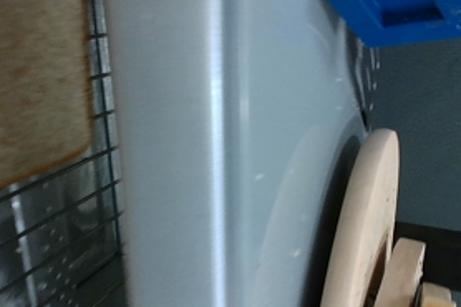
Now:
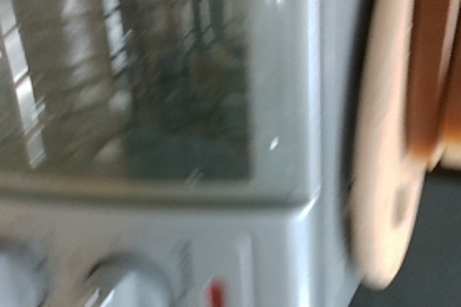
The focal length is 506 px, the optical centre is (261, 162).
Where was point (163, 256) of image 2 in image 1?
out of view
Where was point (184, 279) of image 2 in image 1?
out of view
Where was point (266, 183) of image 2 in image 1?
out of view
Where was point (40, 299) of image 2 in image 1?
out of view
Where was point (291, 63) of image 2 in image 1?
out of view
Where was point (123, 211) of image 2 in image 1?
out of view
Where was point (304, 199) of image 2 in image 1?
out of view
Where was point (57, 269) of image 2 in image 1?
out of view
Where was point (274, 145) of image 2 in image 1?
out of view
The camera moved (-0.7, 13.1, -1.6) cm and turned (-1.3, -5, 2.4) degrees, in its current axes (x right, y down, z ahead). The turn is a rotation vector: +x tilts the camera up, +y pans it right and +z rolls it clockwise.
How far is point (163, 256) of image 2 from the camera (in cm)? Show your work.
Match in image 1: out of view, so can't triangulate
Depth ≈ 19.9 cm
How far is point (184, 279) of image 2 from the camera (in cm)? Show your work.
Match in image 1: out of view, so can't triangulate
Depth ≈ 20.0 cm
